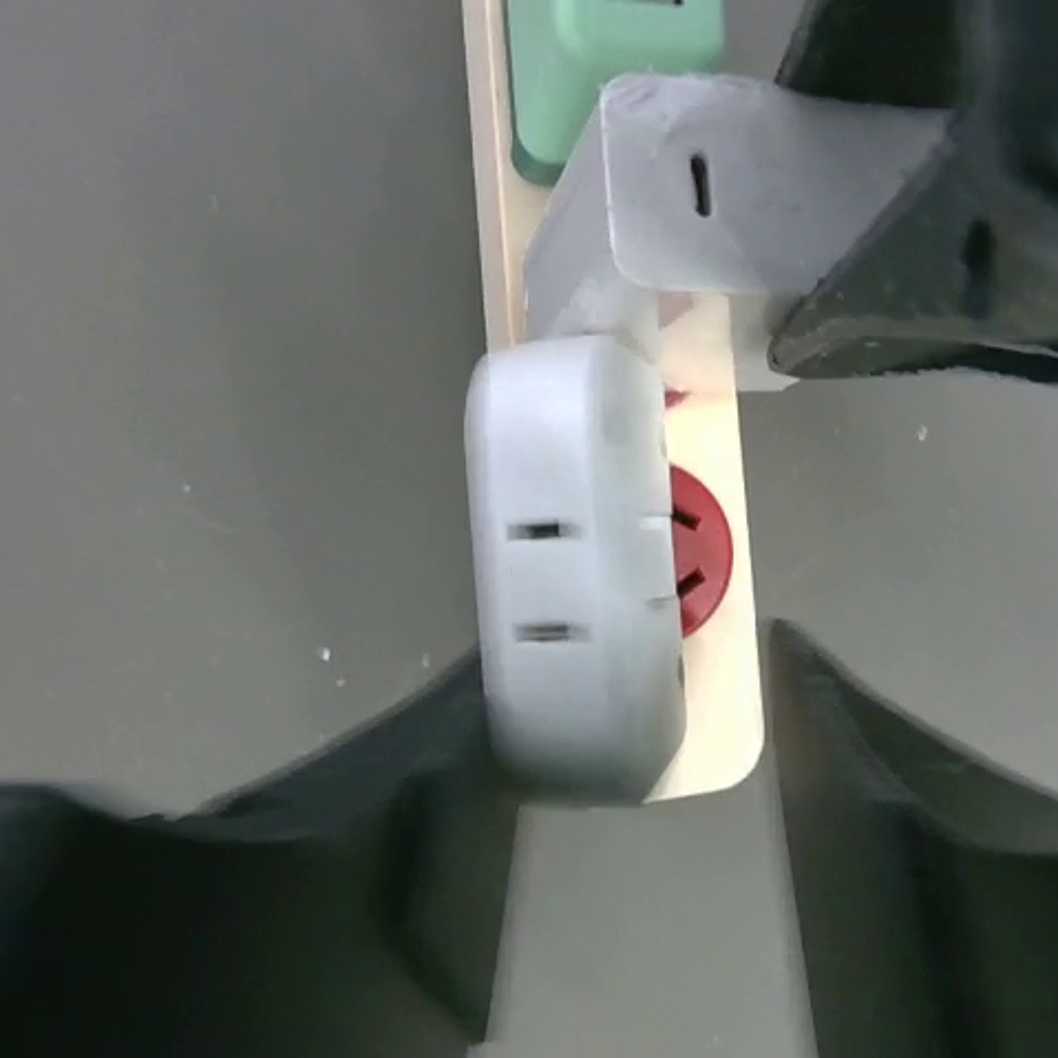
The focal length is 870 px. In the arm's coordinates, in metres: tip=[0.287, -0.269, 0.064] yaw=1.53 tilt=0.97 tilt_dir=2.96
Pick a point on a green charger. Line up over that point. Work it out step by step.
Green charger: at (612, 34)
Where the gripper would land: (648, 642)
Error right in the image ≈ -0.011 m
Error up in the image ≈ 0.086 m
Image right, in the arm's axes = (cos(yaw), sin(yaw)) = (cos(1.53), sin(1.53)) = (0.041, 0.999)
Image up, in the arm's axes = (-sin(yaw), cos(yaw)) = (-0.999, 0.041)
Move = error right * image right + error up * image up = -0.011 * (0.041, 0.999) + 0.086 * (-0.999, 0.041) = (-0.086, -0.007) m
Goal = tip + move = (0.287, -0.269) + (-0.086, -0.007) = (0.201, -0.276) m
Length of the move = sqrt((-0.086)^2 + (-0.007)^2) = 0.086 m
Lined up before moving (within 0.02 m)? 0.086 >= 0.02, so no
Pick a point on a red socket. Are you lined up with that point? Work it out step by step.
Red socket: at (699, 555)
Where the gripper would land: (648, 642)
Error right in the image ≈ 0.010 m
Error up in the image ≈ 0.015 m
Image right, in the arm's axes = (cos(yaw), sin(yaw)) = (cos(1.53), sin(1.53)) = (0.041, 0.999)
Image up, in the arm's axes = (-sin(yaw), cos(yaw)) = (-0.999, 0.041)
Move = error right * image right + error up * image up = 0.010 * (0.041, 0.999) + 0.015 * (-0.999, 0.041) = (-0.015, 0.011) m
Goal = tip + move = (0.287, -0.269) + (-0.015, 0.011) = (0.272, -0.258) m
Length of the move = sqrt((-0.015)^2 + 0.011^2) = 0.019 m
Lined up (within 0.02 m)? 0.019 < 0.02, so yes
